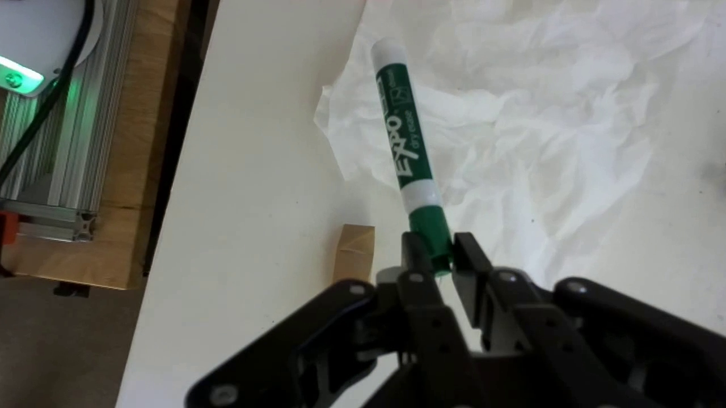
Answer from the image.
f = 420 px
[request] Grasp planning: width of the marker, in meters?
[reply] ~0.016 m
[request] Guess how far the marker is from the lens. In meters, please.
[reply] ~0.192 m
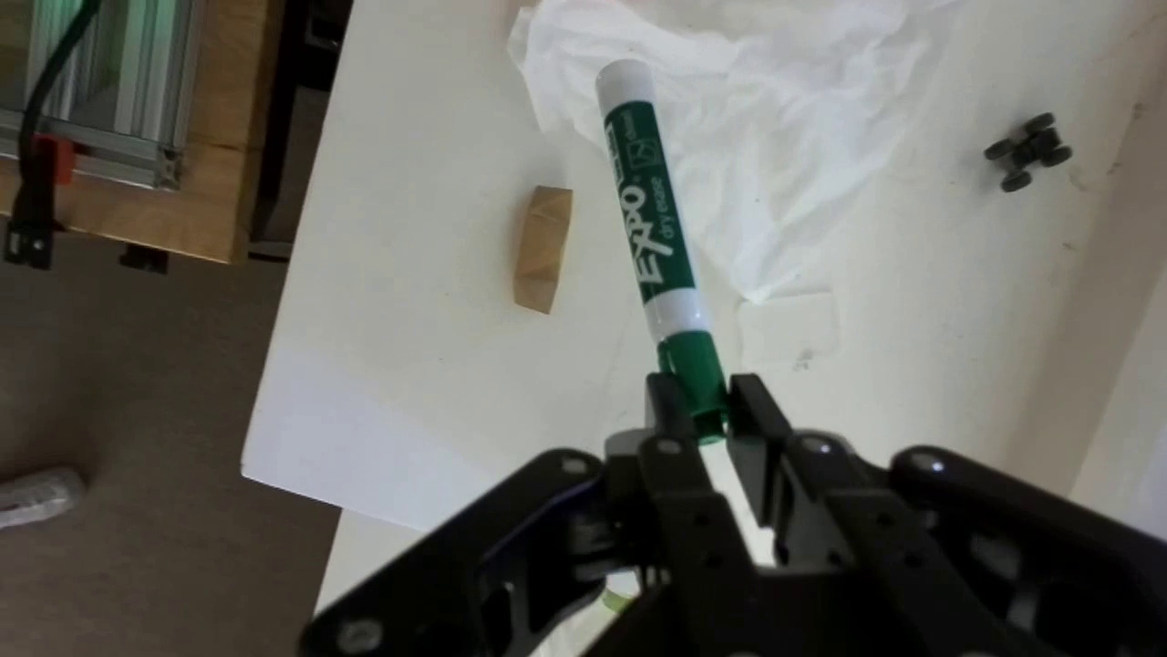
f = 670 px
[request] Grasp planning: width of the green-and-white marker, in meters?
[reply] ~0.016 m
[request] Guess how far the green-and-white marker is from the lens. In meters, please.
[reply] ~0.192 m
